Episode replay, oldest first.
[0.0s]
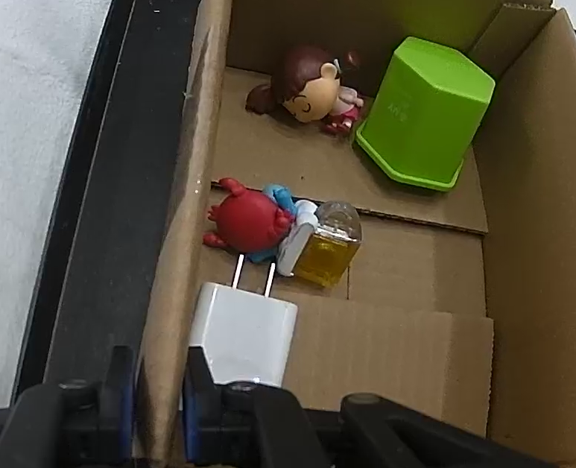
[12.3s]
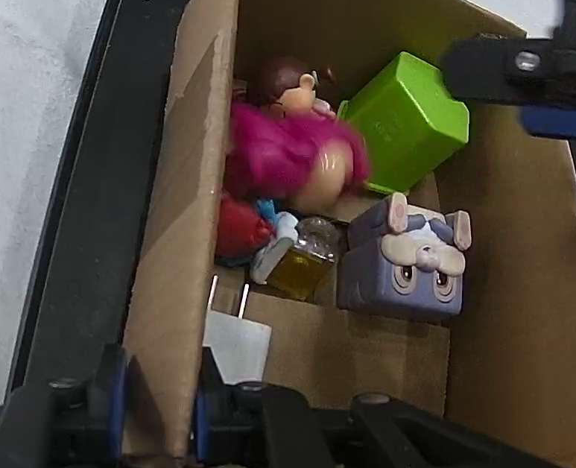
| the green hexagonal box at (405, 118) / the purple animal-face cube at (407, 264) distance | 2.4 in |
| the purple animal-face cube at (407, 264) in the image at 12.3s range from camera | 8.4 in |
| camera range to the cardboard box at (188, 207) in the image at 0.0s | 5.2 in |
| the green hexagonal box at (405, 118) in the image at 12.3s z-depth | 9.1 in |
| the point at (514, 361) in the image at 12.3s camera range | 8.2 in |
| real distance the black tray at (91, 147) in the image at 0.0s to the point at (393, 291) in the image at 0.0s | 5.5 in |
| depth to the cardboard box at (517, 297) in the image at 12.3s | 8.5 in |
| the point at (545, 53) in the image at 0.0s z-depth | 8.3 in |
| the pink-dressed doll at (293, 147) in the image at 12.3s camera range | 8.2 in |
